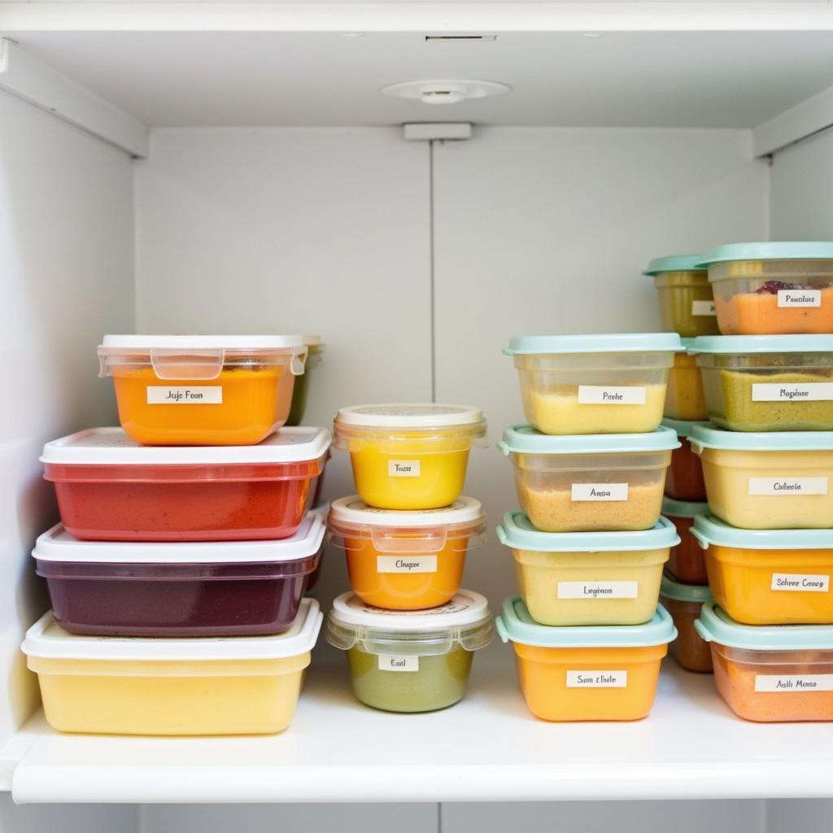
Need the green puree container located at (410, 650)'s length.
10.2 cm
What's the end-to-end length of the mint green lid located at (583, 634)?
11.3 cm
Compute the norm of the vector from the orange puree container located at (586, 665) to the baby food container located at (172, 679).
25.6 cm
